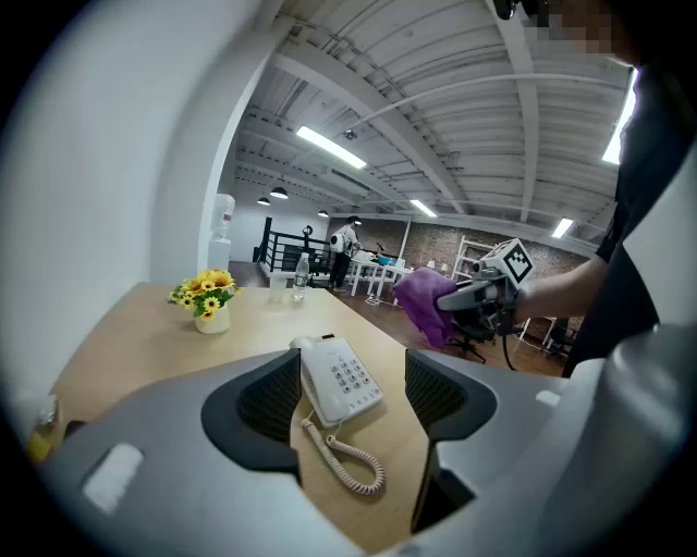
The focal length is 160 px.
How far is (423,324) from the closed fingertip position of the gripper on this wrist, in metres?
0.197

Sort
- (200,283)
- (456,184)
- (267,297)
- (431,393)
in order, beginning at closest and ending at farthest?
(431,393)
(200,283)
(267,297)
(456,184)

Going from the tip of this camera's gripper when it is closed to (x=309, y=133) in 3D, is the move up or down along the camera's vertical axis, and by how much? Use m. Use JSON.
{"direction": "up", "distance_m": 1.925}

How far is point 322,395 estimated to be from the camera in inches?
10.36

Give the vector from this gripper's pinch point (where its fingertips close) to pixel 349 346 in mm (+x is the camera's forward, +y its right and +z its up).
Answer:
(319, -14, -144)

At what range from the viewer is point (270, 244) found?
4.020 m

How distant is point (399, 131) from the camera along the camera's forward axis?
5.522ft

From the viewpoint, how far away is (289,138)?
2.542 meters

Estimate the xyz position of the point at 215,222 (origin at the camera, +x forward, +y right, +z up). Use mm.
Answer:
(1350, -1384, 533)

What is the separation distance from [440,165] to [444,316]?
3292 mm

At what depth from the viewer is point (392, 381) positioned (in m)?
0.401

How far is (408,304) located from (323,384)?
0.223m

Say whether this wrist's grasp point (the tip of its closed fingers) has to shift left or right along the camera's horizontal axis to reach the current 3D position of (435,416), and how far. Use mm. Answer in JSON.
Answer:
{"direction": "right", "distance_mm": 30}

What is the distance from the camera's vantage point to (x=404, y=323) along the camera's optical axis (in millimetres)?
2720

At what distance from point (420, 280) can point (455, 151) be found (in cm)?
300.2

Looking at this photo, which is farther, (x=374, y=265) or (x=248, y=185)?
(x=248, y=185)

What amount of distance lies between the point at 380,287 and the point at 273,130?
13.311ft

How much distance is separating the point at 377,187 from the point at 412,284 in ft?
14.983

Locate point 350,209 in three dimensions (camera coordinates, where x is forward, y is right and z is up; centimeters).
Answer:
(603.3, -3.6, 250.6)

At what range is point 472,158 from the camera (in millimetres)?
1930

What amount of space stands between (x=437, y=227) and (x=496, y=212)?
174.3 centimetres

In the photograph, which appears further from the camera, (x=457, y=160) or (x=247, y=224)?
(x=247, y=224)

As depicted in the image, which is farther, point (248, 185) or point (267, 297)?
point (248, 185)

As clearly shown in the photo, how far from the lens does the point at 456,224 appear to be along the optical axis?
4170 mm

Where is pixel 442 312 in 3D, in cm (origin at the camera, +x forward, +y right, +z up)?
(24.8, 15.2, -6.3)

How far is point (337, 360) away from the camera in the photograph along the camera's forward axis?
0.372m

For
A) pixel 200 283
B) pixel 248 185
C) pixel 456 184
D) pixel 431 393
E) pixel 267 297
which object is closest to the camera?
pixel 431 393
